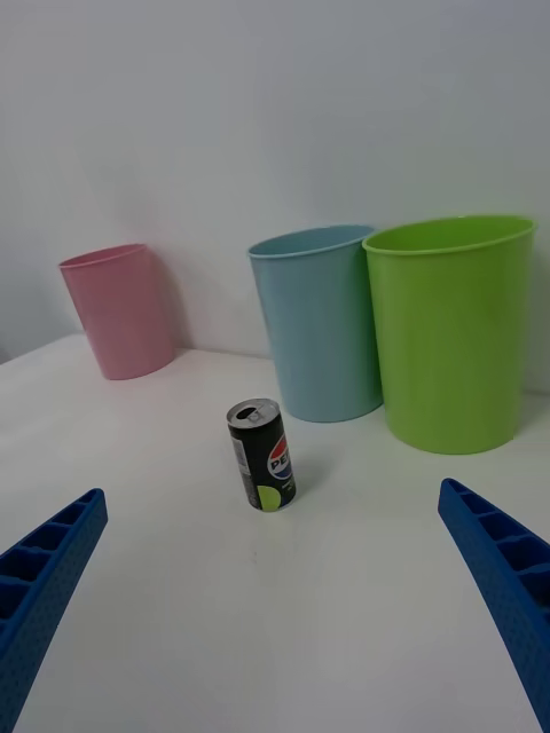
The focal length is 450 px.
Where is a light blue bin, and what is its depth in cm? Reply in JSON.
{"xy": [319, 325], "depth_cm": 52.3}
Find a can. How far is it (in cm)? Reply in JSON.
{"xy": [262, 456], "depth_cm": 42.5}
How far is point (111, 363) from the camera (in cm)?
82.7
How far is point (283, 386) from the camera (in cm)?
60.6
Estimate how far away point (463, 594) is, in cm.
33.3
